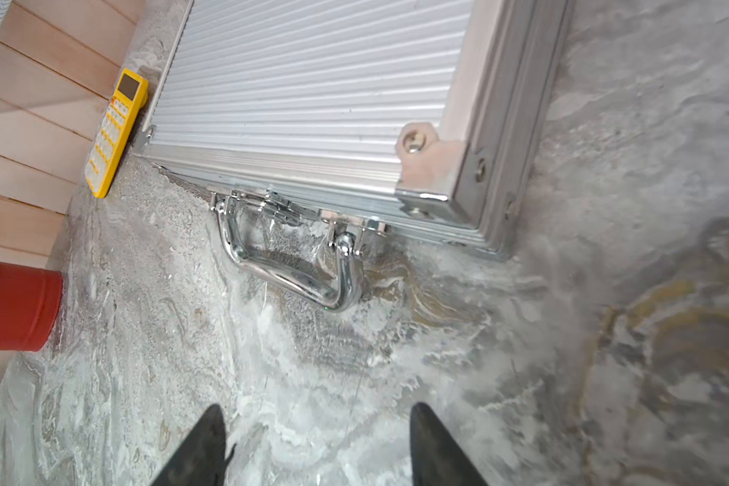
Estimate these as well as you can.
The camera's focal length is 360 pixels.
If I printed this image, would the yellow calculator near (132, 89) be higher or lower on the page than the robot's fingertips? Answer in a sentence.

In the image, the yellow calculator near (132, 89) appears higher than the robot's fingertips.

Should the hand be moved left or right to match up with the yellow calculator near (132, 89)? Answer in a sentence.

To grasp the yellow calculator near (132, 89), the jaws have to slide left.

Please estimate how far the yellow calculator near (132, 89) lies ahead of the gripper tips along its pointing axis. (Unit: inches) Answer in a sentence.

Along the tool axis, the yellow calculator near (132, 89) sits beyond the tool tip by 14.5 inches.

